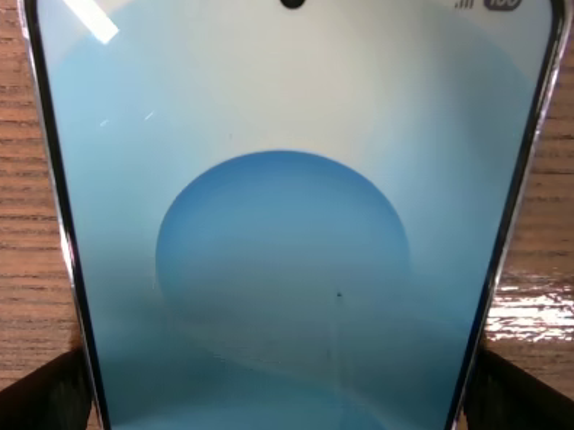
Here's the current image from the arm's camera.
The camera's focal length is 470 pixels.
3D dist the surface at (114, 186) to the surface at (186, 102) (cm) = 2
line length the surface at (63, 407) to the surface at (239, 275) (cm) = 4
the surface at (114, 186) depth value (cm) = 7
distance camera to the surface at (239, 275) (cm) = 8
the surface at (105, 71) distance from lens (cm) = 6
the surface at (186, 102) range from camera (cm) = 7
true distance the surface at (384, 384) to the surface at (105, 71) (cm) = 7
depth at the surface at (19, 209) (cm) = 8
